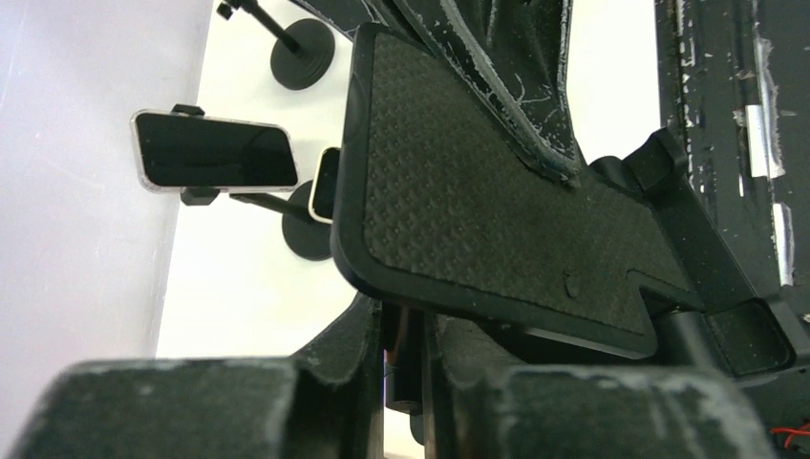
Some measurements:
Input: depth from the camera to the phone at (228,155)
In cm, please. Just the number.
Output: 39.4
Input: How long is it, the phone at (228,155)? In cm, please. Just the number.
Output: 14.6
